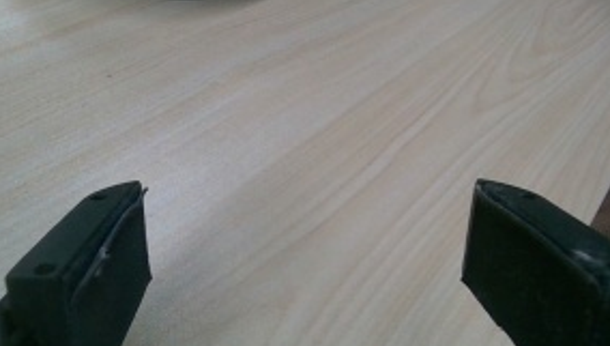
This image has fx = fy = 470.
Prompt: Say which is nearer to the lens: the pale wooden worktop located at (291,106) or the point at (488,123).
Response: pale wooden worktop located at (291,106)

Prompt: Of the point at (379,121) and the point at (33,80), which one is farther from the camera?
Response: point at (379,121)

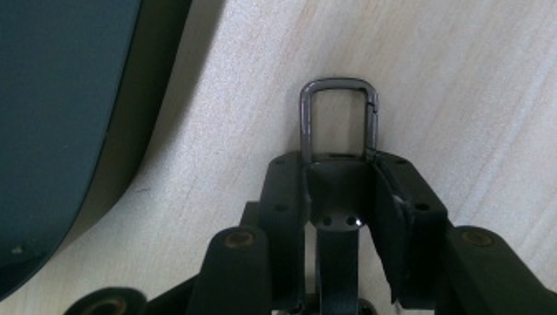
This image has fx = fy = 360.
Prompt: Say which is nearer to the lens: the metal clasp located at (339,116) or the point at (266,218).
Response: point at (266,218)

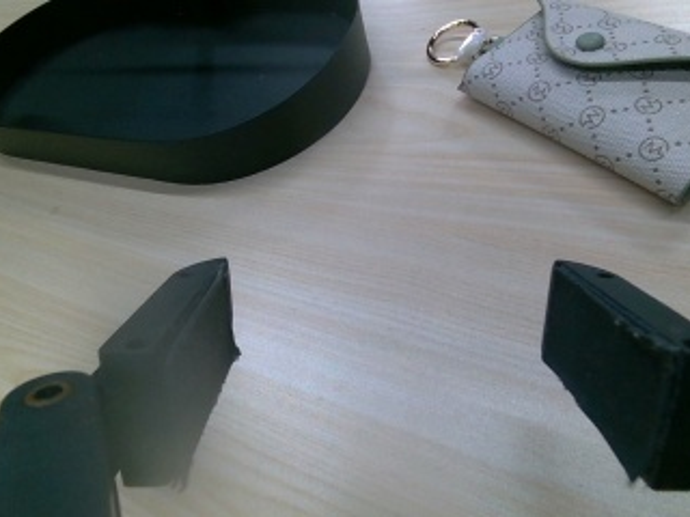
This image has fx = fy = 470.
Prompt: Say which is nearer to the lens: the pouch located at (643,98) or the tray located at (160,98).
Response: pouch

